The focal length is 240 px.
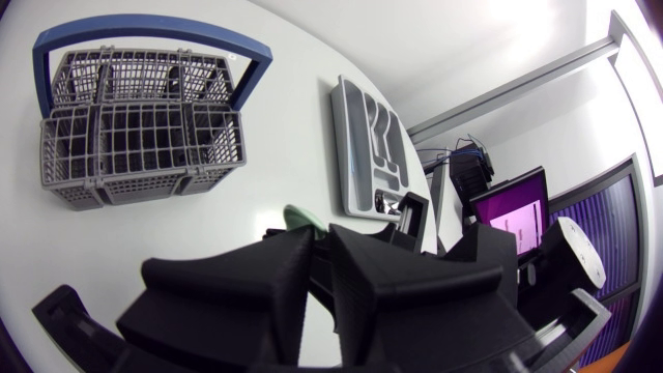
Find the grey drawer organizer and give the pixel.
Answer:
(347, 114)

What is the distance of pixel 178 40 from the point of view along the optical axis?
0.337 metres

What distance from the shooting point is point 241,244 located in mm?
319

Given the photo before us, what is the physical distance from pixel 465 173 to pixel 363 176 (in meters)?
0.925

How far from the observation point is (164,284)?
3.9cm

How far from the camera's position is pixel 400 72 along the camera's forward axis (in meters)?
0.892

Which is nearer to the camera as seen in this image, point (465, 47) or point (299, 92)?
point (299, 92)

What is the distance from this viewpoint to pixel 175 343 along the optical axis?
0.092 ft

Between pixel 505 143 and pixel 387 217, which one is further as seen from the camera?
pixel 505 143

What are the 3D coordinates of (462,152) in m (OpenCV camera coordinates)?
(0.833, -0.096, 1.211)

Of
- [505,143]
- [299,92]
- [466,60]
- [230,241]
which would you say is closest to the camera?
[230,241]

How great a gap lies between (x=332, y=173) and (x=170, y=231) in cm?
34.6

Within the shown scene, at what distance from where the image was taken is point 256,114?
419 mm

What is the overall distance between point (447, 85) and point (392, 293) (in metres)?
1.184

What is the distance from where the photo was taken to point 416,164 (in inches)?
34.89

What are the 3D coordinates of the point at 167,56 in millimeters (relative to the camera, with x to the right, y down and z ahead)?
(-174, -127, 201)

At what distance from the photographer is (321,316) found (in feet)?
1.179

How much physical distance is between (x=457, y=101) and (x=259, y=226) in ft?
3.948
